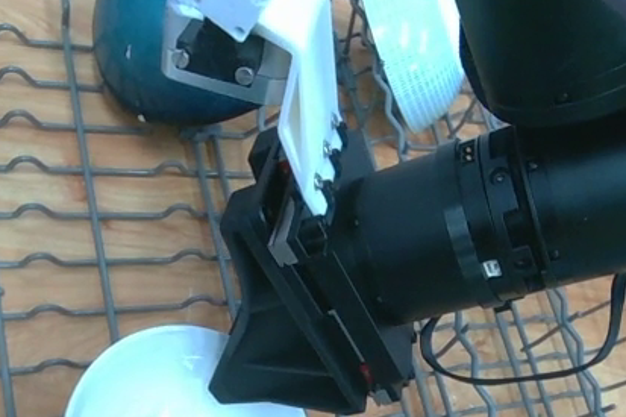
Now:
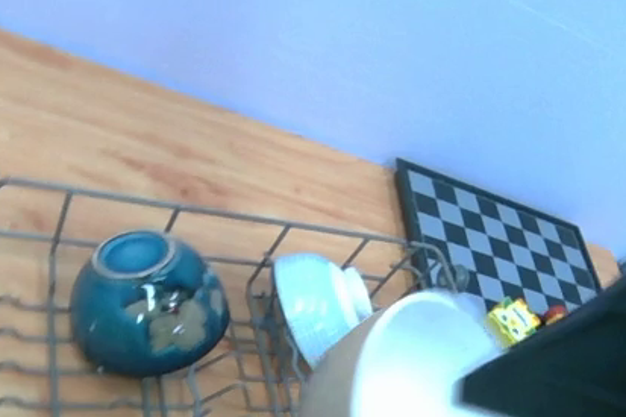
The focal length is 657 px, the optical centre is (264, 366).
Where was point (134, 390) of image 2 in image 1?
[183, 153]
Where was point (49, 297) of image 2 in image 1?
[63, 31]
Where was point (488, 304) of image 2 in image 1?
hidden
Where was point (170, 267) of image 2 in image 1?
out of view
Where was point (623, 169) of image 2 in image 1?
out of view
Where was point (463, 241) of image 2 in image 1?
out of view
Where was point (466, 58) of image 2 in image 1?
out of view
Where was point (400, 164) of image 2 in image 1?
out of view
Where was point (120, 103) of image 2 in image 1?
out of view
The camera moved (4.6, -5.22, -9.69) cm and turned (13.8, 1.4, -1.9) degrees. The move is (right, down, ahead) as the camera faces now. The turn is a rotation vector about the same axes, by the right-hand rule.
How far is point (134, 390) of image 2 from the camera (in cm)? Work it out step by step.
Match in image 1: (183, 153)
Lens distortion: small
Corrected for the turn = (183, 153) rotated by (-13.8, -1.4, 1.9) degrees = (175, 315)
Parallax in y = 315 - 390 = -75 px
Pixels from centre = 315 - 366 = -51 px
Depth = (focal length * move down - pixels from centre * move ahead) / parallax = (657 * (-5.22) - (-51) * (-9.69)) / (-75) = (-3429.54 - 494.19) / (-75) = -3923.73 / (-75) = 52.3 cm
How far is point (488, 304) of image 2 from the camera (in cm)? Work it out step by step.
Match in image 1: hidden, so can't triangulate
Depth by eye: about 75.1 cm
